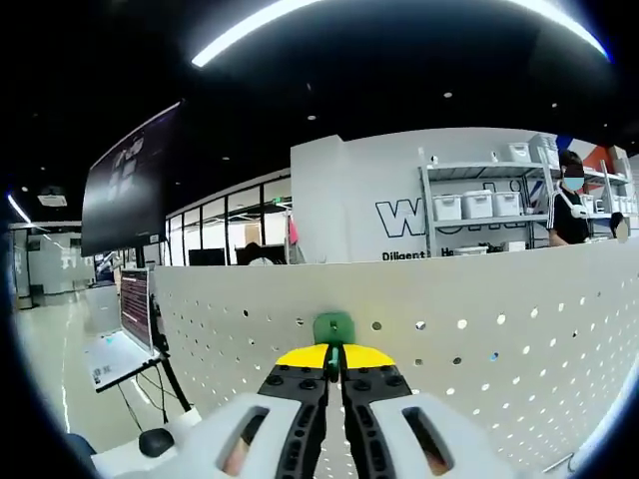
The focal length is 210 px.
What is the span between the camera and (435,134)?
2228 mm

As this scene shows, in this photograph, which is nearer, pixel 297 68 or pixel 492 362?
pixel 492 362

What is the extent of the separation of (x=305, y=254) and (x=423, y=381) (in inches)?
103.69

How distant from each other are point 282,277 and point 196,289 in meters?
0.12

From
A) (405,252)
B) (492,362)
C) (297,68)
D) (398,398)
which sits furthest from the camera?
(405,252)

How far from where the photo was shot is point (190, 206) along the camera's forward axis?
418.0 cm

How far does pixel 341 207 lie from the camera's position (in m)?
2.60

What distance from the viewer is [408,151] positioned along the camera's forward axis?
238.8cm

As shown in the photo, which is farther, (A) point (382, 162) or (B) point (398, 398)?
(A) point (382, 162)

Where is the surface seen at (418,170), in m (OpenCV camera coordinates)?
(1.080, -0.937, 2.356)

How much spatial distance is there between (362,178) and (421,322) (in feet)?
8.82

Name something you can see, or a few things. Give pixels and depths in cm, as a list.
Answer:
- green hook (333, 328): 11.8 cm
- white pegboard (479, 339): 9.3 cm

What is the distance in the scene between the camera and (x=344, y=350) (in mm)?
102

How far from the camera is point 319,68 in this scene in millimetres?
1529

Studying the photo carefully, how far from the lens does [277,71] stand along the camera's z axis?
59.05 inches

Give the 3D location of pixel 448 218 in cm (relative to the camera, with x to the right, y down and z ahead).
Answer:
(108.4, -25.4, 173.9)

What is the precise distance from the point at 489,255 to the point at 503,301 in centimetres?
2.9

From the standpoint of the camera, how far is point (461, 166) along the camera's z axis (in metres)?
1.70
